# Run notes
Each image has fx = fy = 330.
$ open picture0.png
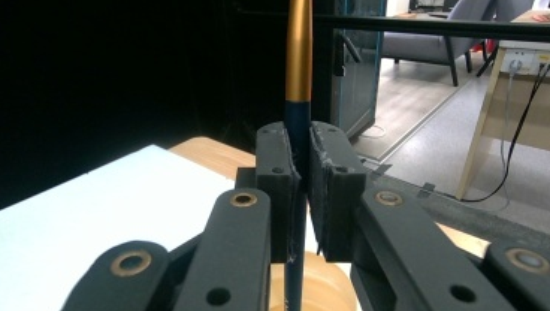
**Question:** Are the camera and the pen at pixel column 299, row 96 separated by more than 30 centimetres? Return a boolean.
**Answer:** False

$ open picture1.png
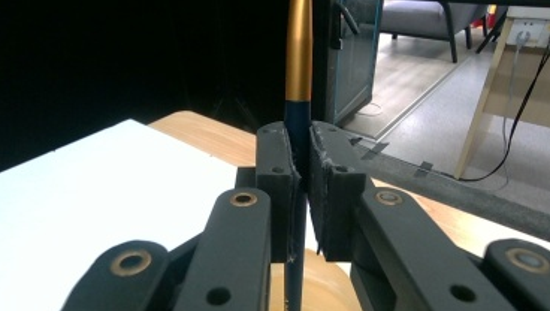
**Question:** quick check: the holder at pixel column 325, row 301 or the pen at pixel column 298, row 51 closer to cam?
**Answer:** The pen.

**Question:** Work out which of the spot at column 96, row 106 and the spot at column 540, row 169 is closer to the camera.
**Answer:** The spot at column 96, row 106.

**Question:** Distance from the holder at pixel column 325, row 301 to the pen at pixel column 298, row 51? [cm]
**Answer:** About 15 centimetres.

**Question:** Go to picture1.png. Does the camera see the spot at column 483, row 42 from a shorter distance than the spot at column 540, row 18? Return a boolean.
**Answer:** False

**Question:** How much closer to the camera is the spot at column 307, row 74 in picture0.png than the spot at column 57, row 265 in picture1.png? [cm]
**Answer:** 19 centimetres.

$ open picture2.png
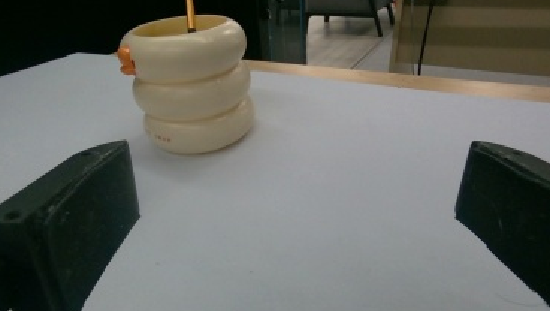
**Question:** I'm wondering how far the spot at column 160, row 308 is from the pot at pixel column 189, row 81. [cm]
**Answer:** About 16 centimetres.

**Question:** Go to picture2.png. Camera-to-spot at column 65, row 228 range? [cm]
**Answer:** About 6 centimetres.

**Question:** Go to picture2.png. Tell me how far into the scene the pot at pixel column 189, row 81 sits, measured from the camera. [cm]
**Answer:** About 25 centimetres.

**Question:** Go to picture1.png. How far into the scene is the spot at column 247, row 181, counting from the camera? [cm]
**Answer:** About 9 centimetres.

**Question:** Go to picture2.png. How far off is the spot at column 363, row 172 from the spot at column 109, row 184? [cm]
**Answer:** About 20 centimetres.

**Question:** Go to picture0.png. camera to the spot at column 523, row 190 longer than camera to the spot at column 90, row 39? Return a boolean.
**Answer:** True

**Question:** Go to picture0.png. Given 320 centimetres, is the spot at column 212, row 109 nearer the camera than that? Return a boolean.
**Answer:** True

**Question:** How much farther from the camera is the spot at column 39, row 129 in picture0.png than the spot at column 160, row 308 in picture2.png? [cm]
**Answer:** 74 centimetres.

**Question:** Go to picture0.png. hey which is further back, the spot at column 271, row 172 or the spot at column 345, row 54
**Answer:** The spot at column 345, row 54.

